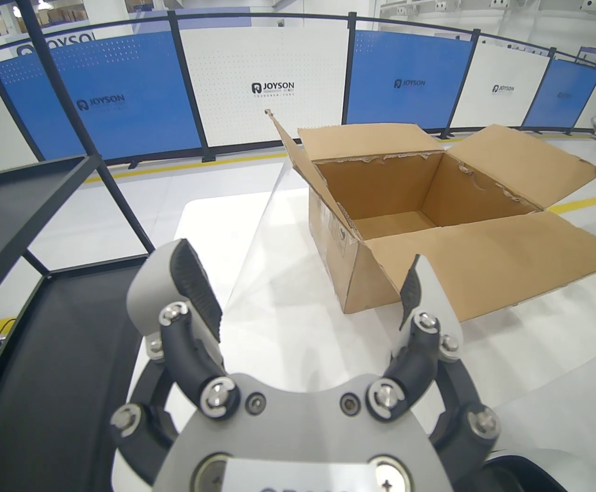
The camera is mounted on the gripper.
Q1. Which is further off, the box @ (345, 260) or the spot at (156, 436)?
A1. The box @ (345, 260).

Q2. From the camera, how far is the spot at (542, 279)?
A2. 19 centimeters.

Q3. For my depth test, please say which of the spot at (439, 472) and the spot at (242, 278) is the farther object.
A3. The spot at (242, 278).

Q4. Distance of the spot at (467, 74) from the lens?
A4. 236 centimeters.

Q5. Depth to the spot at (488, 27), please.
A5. 244 centimeters.

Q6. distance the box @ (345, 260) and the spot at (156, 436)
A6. 27 centimeters.

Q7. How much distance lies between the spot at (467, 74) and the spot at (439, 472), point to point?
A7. 362 centimeters.

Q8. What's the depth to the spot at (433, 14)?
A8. 238 centimeters.

